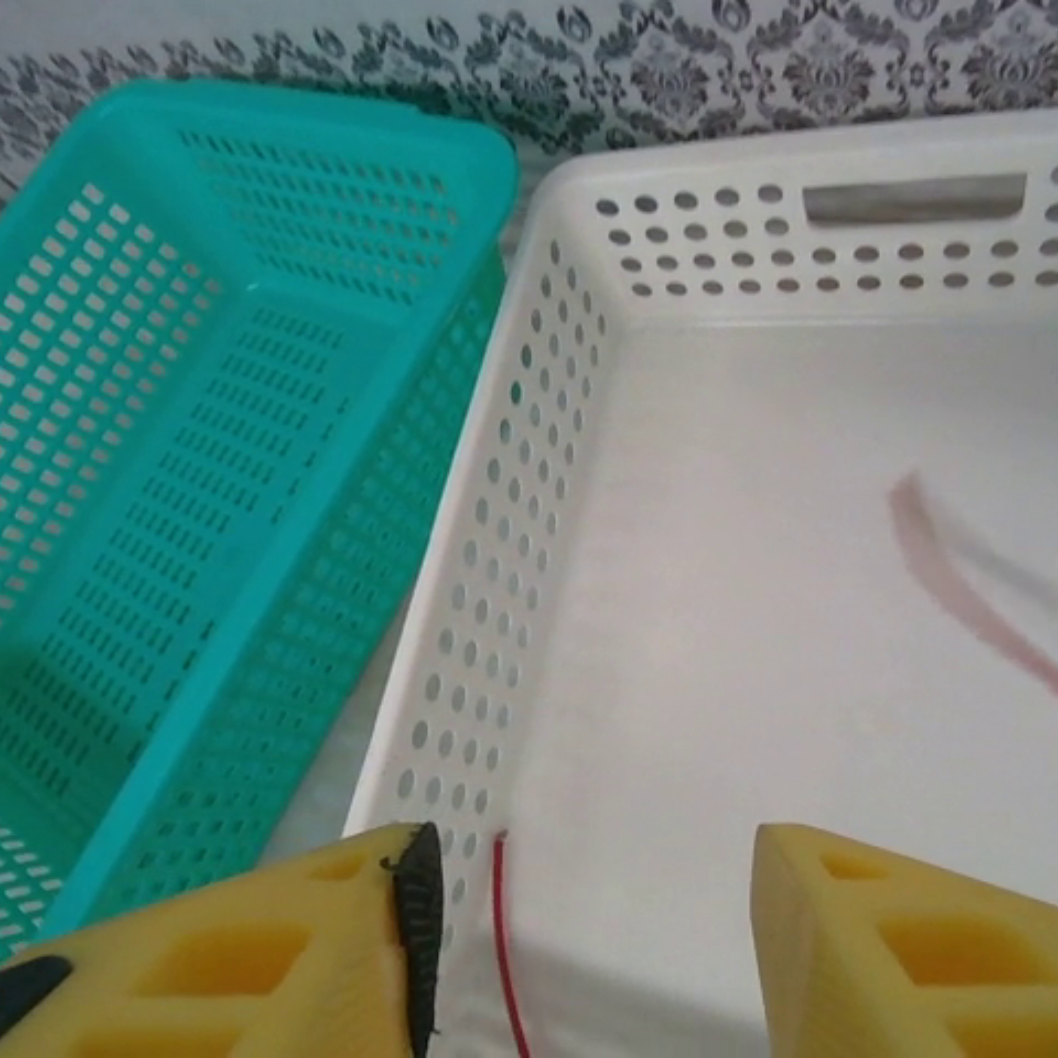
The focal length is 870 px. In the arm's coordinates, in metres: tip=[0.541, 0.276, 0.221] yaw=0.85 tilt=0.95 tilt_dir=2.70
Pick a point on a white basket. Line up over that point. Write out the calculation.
White basket: at (673, 644)
Where the gripper would land: (822, 923)
Offset right in the image ~ -0.042 m
Offset up in the image ~ 0.092 m
Image right, in the arm's axes = (cos(yaw), sin(yaw)) = (cos(0.85), sin(0.85)) = (0.660, 0.751)
Image up, in the arm's axes = (-sin(yaw), cos(yaw)) = (-0.751, 0.660)
Move = offset right * image right + offset up * image up = -0.042 * (0.660, 0.751) + 0.092 * (-0.751, 0.660) = (-0.097, 0.029) m
Target = tip + move = (0.541, 0.276) + (-0.097, 0.029) = (0.444, 0.305) m
Distance to move = sqrt((-0.097)**2 + 0.029**2) = 0.101 m
Lined up to begin with (within 0.02 m)? 0.101 >= 0.02, so no
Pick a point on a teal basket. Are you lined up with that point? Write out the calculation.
Teal basket: at (175, 408)
Where the gripper would land: (822, 923)
Offset right in the image ~ -0.303 m
Offset up in the image ~ 0.251 m
Image right, in the arm's axes = (cos(yaw), sin(yaw)) = (cos(0.85), sin(0.85)) = (0.660, 0.751)
Image up, in the arm's axes = (-sin(yaw), cos(yaw)) = (-0.751, 0.660)
Move = offset right * image right + offset up * image up = -0.303 * (0.660, 0.751) + 0.251 * (-0.751, 0.660) = (-0.388, -0.062) m
Target = tip + move = (0.541, 0.276) + (-0.388, -0.062) = (0.153, 0.214) m
Distance to move = sqrt((-0.388)**2 + (-0.062)**2) = 0.393 m
Lined up (within 0.02 m)? 0.393 >= 0.02, so no
